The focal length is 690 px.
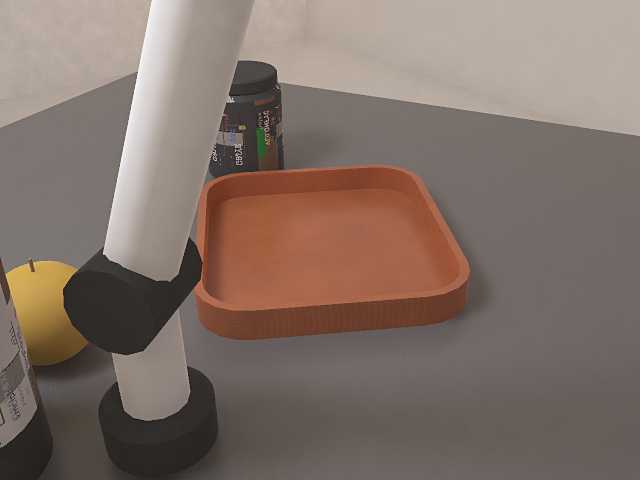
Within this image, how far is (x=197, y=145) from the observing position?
1.019 feet

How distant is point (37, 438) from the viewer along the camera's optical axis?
40.6cm

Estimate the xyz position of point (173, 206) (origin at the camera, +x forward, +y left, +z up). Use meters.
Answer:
(0.327, 0.069, 0.016)

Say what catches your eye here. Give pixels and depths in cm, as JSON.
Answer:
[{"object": "jar", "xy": [250, 123], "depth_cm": 70.9}, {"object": "tray", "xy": [324, 253], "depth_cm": 62.0}]

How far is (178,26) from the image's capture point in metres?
0.27

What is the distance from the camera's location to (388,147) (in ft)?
2.74

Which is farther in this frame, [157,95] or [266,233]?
[266,233]

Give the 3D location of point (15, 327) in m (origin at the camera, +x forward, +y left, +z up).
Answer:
(0.380, 0.167, -0.048)

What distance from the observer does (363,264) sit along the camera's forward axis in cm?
60.3

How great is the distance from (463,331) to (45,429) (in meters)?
0.30

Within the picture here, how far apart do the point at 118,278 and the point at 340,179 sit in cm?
41.0

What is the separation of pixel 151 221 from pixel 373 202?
40.0 centimetres

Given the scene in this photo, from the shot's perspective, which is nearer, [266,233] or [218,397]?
[218,397]

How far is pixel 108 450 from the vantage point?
413mm

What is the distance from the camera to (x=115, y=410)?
1.343 feet

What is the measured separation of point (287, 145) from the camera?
844 mm

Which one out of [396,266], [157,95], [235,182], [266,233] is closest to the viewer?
[157,95]

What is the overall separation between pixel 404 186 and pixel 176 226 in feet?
1.35
